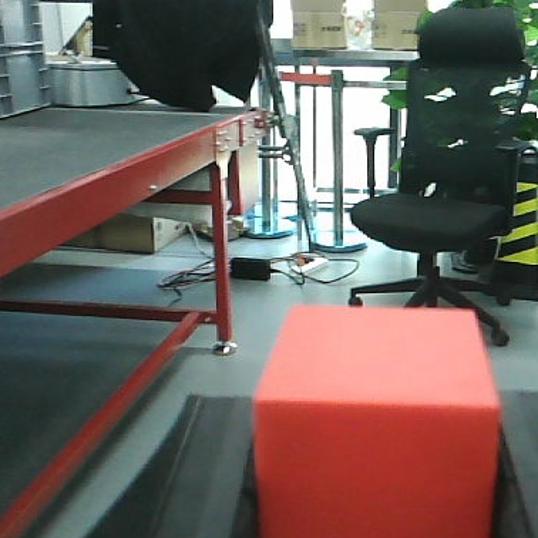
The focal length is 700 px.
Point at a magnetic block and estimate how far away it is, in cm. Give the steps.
Pixel: (377, 400)
Opposite edges: (256, 452), (496, 455)
Span in pixels = √((496 − 256)² + (455 − 452)²) = 240 px
True span ≈ 3.1 cm
Distance from the camera = focal length × true span ÷ span in pixels = 700 × 3.1 ÷ 240 = 9.0 cm
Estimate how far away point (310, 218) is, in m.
3.323
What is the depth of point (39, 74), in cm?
241.3
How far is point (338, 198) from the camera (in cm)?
344.6
